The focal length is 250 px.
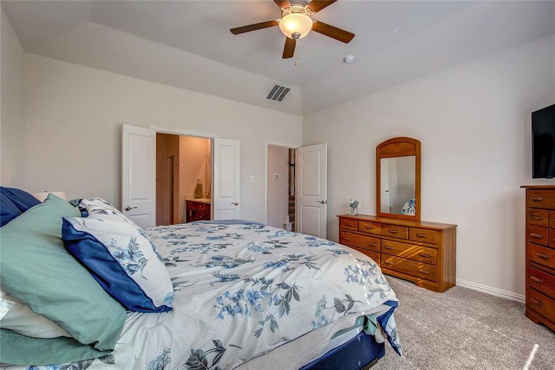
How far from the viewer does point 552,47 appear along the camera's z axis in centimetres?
246

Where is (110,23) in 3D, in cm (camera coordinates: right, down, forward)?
(-183, -176, 271)

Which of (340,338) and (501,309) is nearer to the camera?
(340,338)

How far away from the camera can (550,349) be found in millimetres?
1799

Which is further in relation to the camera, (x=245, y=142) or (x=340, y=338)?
(x=245, y=142)

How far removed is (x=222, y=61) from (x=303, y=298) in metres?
3.45

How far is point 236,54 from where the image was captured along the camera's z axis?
3.38m

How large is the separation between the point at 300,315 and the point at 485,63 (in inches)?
138

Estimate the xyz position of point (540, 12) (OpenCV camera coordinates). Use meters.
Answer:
(2.47, -1.62, 2.33)

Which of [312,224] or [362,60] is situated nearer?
[362,60]

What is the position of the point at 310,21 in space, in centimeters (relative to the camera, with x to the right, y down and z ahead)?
(29, -142, 215)

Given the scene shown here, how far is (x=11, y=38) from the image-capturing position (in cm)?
229

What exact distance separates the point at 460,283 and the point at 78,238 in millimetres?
3771

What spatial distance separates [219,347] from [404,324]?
1839mm

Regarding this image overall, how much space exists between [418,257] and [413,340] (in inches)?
52.3

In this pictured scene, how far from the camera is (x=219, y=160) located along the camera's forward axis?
416 cm

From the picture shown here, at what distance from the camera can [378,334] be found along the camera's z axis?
4.85ft

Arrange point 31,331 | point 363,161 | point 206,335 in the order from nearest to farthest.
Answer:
point 31,331 < point 206,335 < point 363,161

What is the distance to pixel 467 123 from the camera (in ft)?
9.84

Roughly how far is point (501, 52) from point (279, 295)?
3.55 meters

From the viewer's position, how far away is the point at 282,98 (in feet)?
15.2

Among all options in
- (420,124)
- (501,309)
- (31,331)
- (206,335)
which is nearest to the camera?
(31,331)

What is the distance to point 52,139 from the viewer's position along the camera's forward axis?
293 cm
